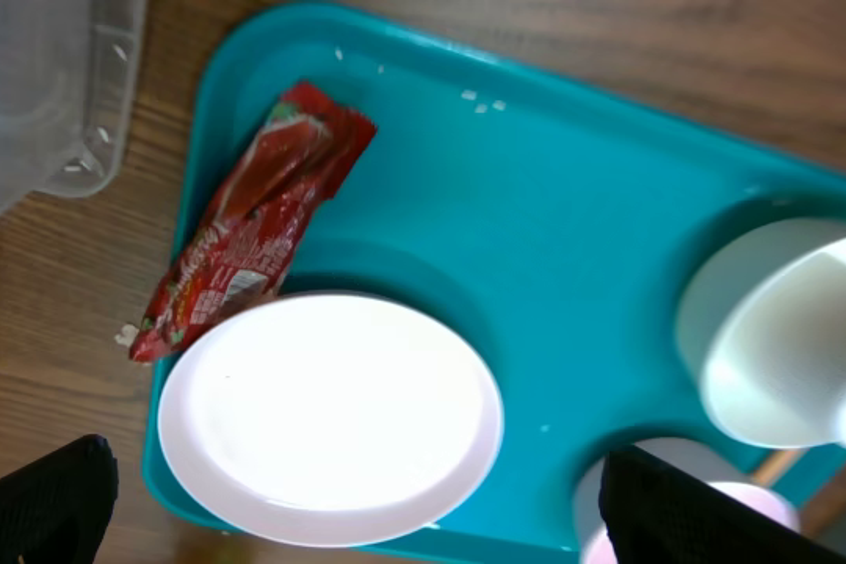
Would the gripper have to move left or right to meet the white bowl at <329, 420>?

My answer: left.

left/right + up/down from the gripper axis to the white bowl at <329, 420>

Shift 1.7 cm left and 13.0 cm down.

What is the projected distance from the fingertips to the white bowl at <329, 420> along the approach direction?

Roughly 16.0 cm ahead of the tips.

